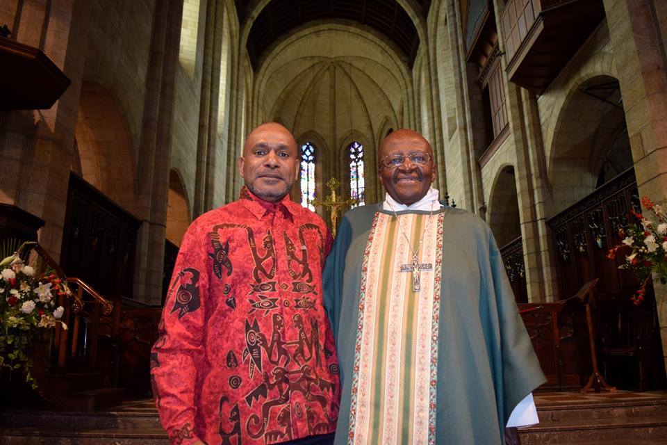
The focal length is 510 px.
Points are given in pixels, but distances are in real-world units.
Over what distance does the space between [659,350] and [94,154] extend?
8.83 m

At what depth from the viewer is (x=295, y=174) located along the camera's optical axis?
184 centimetres

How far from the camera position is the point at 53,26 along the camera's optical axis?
547cm

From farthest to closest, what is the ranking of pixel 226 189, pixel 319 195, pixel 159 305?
pixel 319 195
pixel 226 189
pixel 159 305

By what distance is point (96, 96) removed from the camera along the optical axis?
26.6 ft

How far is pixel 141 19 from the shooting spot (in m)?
9.27

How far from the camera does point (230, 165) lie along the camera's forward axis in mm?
16406

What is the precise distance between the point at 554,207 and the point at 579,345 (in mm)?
3578

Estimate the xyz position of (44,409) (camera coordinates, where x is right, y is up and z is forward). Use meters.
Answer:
(-2.32, -1.50, 4.05)

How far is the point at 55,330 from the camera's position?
15.3 feet

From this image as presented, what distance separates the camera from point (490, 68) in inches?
503

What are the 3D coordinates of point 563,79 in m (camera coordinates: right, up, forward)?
(3.88, 2.41, 8.54)

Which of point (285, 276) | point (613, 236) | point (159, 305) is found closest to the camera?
point (285, 276)

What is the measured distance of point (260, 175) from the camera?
68.5 inches

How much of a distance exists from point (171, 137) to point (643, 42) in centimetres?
786

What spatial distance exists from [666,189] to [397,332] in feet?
14.6

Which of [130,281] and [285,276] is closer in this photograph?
[285,276]

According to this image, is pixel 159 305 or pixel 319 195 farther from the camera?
pixel 319 195

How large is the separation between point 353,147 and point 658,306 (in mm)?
22755

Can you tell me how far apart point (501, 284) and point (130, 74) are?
858 cm

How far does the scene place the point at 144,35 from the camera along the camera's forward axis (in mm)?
9453

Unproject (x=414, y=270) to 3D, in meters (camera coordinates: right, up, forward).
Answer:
(0.28, -0.17, 1.75)

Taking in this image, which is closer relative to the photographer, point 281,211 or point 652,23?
point 281,211
